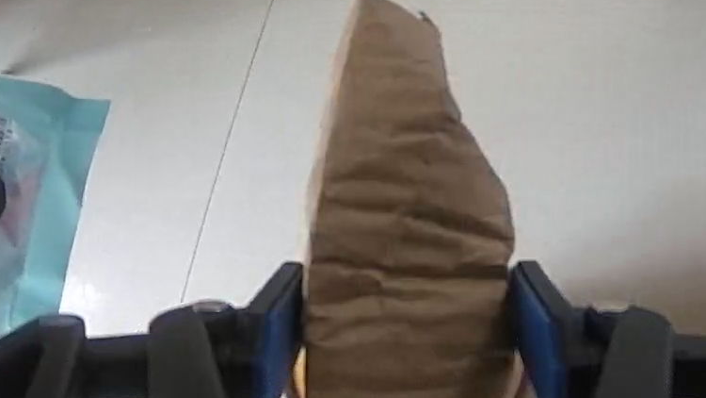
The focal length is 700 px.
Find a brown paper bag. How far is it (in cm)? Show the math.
Pixel: (412, 235)
Edge pixels: (311, 227), (512, 231)
Size in pixels = sqrt((512 - 311)^2 + (231 - 227)^2) = 201 px
True size: about 3.6 cm
Depth = focal length * true size / size in pixels = 700 * 3.6 / 201 = 12.5 cm
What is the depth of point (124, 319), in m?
0.937
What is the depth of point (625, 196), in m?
0.897
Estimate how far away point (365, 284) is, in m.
0.117
